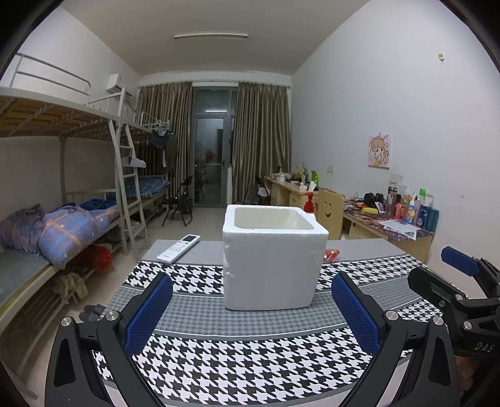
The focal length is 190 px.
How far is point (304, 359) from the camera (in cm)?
22.1
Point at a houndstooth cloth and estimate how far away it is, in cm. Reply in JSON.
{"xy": [244, 353], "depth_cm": 23.5}
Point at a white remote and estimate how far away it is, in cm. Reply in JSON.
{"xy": [178, 248], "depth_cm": 52.3}
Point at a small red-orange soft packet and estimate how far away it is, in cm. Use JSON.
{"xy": [331, 255], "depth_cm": 51.8}
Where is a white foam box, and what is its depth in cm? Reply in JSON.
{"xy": [271, 260], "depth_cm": 30.0}
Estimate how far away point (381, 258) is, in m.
0.535
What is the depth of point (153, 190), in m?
2.884
